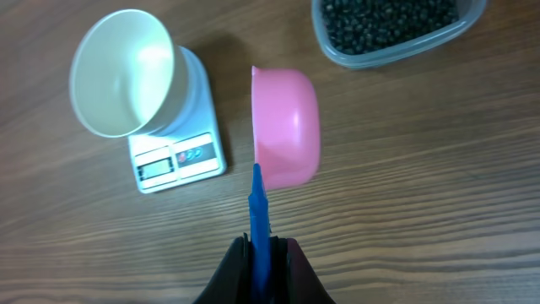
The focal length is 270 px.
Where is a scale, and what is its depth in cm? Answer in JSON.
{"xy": [177, 155], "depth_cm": 40.5}
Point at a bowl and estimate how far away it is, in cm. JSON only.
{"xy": [353, 62], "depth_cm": 28.7}
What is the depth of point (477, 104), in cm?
31.0
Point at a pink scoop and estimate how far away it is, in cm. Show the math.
Position in the image: (283, 98)
Endpoints: (282, 69), (290, 185)
Span in pixels = sqrt((290 - 282)^2 + (185 - 69)^2) = 116 px
Physical span ≈ 6.1 cm
Depth = focal length * physical span / span in pixels = 270 * 6.1 / 116 = 14.2 cm
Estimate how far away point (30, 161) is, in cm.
53.6
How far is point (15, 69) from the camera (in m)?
0.572
